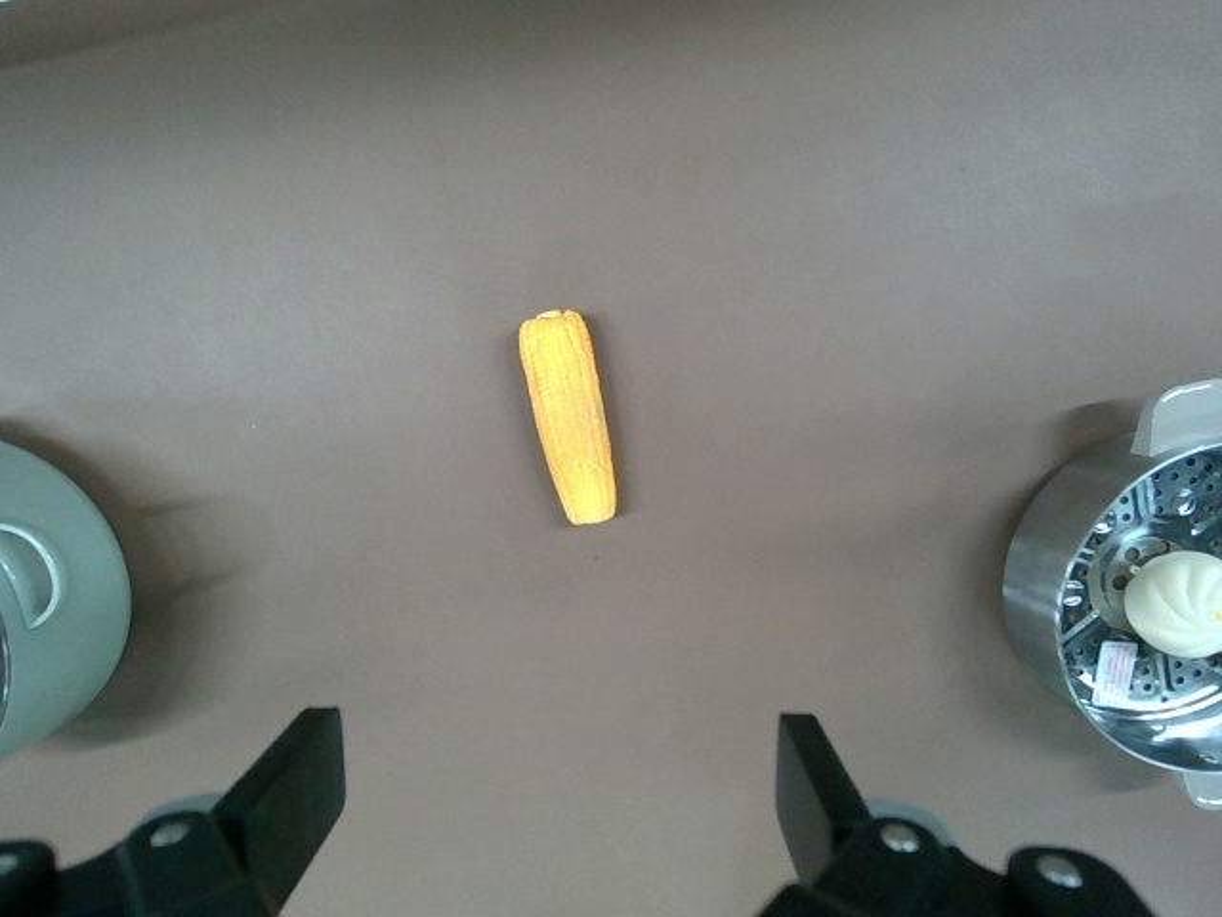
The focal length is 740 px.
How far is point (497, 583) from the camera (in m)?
0.585
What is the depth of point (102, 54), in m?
0.524
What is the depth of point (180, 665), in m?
0.601
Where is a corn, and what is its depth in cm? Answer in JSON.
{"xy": [554, 342], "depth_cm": 51.3}
